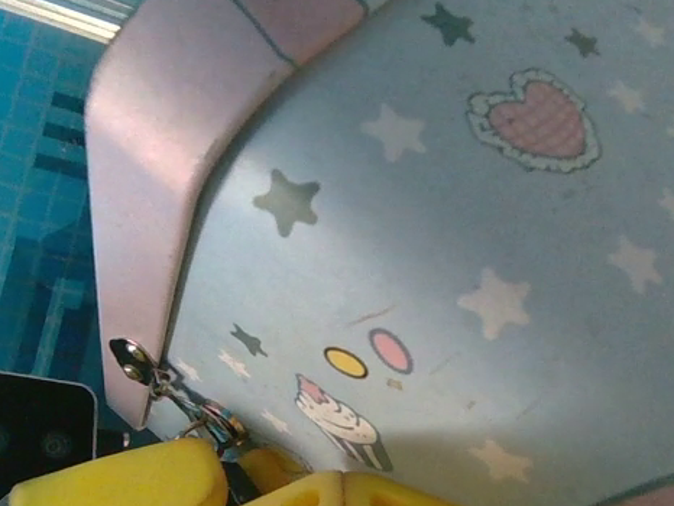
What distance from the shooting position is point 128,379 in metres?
0.125

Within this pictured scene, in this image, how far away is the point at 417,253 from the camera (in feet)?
0.189

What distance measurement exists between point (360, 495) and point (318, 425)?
0.038 ft

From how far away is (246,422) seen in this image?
0.103 m

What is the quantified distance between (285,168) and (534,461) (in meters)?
0.042

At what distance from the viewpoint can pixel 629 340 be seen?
0.186 ft

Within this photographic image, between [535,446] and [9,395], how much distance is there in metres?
0.163

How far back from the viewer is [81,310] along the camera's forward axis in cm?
67.8

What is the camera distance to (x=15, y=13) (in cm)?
74.1

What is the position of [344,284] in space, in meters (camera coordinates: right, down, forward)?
(0.001, 0.003, 0.061)

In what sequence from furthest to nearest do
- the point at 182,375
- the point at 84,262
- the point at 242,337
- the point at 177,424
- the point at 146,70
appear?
the point at 84,262
the point at 177,424
the point at 182,375
the point at 242,337
the point at 146,70

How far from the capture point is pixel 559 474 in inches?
2.38

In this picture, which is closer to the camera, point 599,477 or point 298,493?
point 599,477

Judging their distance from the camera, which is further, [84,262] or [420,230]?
[84,262]

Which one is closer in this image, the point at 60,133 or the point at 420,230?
the point at 420,230

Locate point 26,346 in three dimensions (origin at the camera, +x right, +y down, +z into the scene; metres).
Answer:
(-0.360, 0.108, 0.647)

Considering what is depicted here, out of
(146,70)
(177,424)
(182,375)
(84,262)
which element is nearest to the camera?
(146,70)

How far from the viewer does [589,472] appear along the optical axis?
0.193 ft

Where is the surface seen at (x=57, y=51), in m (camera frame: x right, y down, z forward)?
(-0.363, -0.261, 0.749)

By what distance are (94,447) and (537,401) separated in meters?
0.162

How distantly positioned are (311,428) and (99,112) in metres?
0.053

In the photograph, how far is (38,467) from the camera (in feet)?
0.531

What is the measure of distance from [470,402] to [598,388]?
13 millimetres
